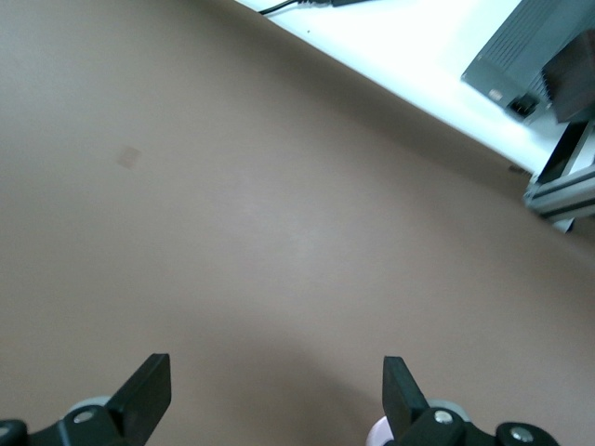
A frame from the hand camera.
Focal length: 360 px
Could you estimate how far the point at 209,64 is from the camera?
It's about 515 mm away.
Say the depth of the point at 47,97.
Depth: 512 mm.
Estimate depth: the point at 63,197.
Roughly 491 mm from the viewpoint.
Of the point at 552,209 and the point at 392,26, which one is farther from the camera?
The point at 392,26 is further.
Distance from the point at 209,64 to the point at 392,26?
That's roughly 275 mm.
